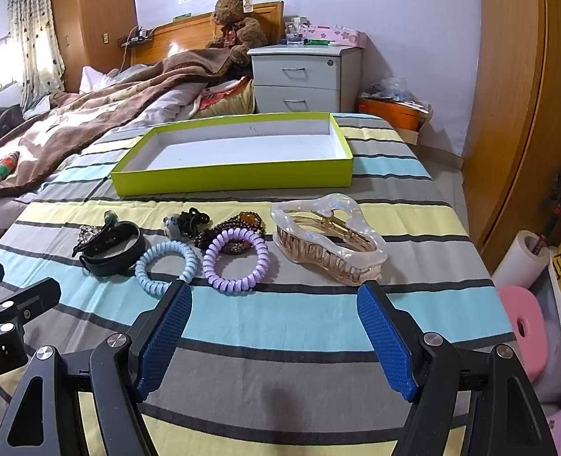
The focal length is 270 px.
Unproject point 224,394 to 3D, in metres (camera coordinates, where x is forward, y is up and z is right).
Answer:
(0.132, -0.095, -0.031)

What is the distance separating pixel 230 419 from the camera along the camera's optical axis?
120 mm

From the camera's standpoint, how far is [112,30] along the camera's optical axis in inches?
57.46

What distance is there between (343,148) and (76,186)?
38.1 cm

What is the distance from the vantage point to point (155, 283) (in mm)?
186

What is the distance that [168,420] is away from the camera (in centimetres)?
11.7

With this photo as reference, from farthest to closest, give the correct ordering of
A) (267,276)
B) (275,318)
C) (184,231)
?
(184,231) → (267,276) → (275,318)

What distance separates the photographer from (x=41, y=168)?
19.85 inches

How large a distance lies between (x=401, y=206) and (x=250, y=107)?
1036 millimetres

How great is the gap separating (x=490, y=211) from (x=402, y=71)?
89.4cm

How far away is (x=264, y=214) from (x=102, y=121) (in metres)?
0.91

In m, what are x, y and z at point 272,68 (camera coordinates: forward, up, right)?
(0.979, 0.651, -0.030)

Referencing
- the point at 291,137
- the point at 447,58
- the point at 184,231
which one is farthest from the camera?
the point at 447,58

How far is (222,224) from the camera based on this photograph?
0.743 ft

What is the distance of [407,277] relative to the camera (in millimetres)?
187

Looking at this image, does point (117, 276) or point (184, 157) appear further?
point (184, 157)

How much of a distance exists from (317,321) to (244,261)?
74 mm

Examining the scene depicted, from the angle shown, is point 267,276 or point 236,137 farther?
point 236,137

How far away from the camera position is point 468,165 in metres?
1.04

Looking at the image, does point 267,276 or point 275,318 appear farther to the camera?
point 267,276

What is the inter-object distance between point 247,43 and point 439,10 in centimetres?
97.5

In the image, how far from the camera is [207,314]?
17.4 centimetres

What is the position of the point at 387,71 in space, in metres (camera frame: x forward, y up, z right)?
(1.154, 0.797, 0.560)
